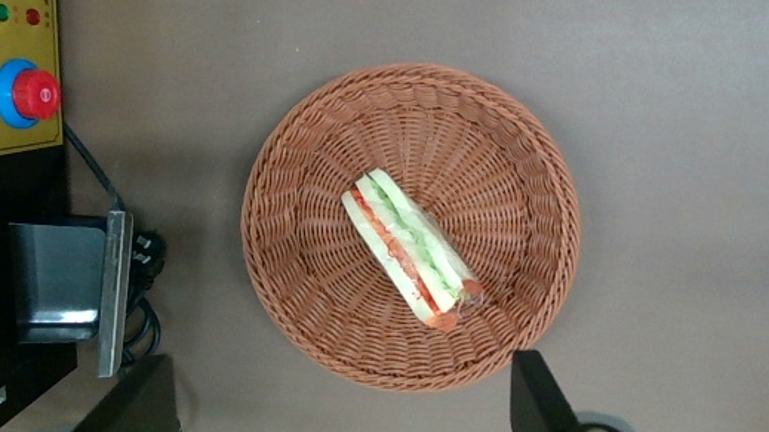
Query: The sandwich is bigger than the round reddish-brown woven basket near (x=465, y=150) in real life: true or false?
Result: false
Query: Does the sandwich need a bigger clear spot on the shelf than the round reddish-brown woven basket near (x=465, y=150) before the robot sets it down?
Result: no
